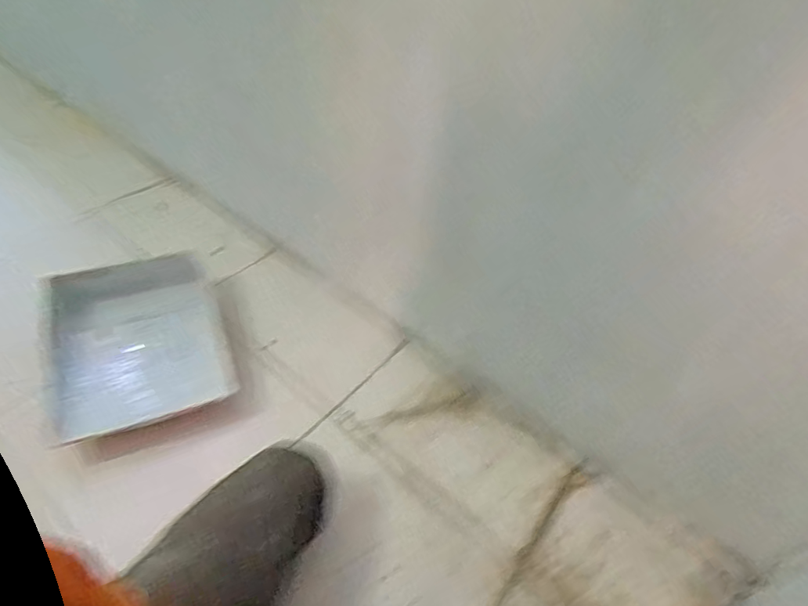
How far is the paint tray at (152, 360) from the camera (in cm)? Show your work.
Edge pixels: (43, 372), (224, 327)
Physical size ≈ 35.1 cm
Size in the image = √((224 - 43)² + (372 - 327)²) = 187 px
Focal length ≈ 500 px
Depth = focal length · physical size / size in the image = 500 · 35.1 / 187 = 93.9 cm
